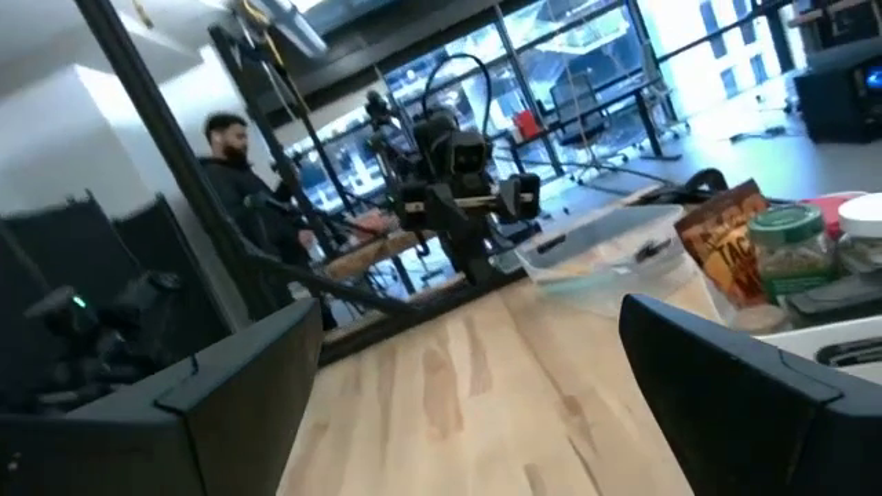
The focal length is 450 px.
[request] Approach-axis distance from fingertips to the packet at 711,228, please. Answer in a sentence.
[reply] Counting only the direction the gripper points, the packet at 711,228 is ahead of the jaw tips by 25.9 centimetres.
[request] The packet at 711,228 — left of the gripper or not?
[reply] Nope
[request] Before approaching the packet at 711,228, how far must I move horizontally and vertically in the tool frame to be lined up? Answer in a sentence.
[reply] Aligning the claw with the packet at 711,228 in the gripper frame takes 21.7 centimetres right and 6.2 centimetres down.
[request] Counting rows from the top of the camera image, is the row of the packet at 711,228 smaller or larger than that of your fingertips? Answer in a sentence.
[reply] The row number is smaller for the packet at 711,228.
